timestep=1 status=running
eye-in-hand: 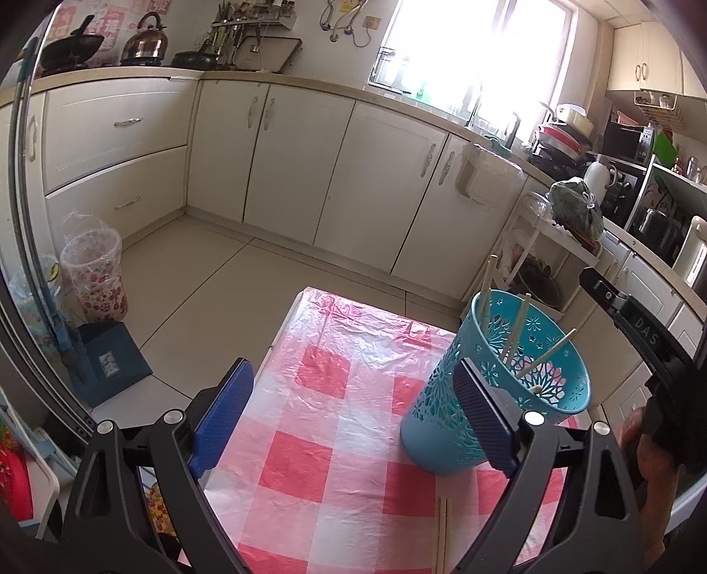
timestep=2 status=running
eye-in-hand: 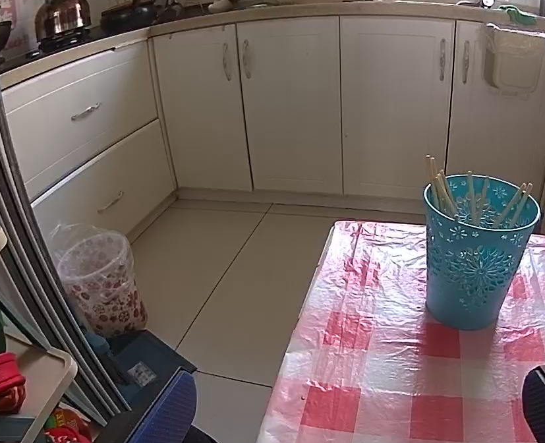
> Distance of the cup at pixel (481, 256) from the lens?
Approximately 15.0 inches.
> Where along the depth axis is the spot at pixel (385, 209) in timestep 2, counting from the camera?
About 59.0 inches from the camera.
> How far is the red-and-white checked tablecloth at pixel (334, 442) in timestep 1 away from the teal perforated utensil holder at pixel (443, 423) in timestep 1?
About 4.0 inches apart.
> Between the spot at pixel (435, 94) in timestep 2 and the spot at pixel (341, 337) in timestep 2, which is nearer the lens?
The spot at pixel (341, 337) in timestep 2.
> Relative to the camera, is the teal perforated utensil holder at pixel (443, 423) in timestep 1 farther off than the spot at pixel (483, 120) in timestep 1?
No
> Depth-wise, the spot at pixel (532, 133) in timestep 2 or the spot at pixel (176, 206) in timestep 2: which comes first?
Pretty sure it's the spot at pixel (532, 133) in timestep 2.
